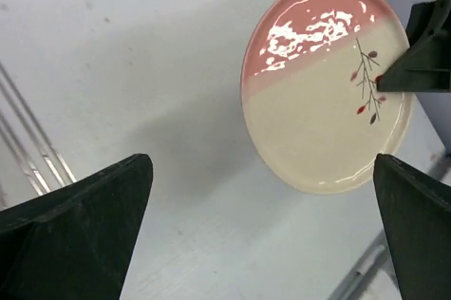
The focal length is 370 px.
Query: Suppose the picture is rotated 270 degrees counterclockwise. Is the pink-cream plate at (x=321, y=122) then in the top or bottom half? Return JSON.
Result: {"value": "bottom"}
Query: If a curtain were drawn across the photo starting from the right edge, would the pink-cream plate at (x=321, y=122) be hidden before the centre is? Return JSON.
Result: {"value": "yes"}
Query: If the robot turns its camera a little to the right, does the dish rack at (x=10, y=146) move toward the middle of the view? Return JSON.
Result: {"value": "no"}
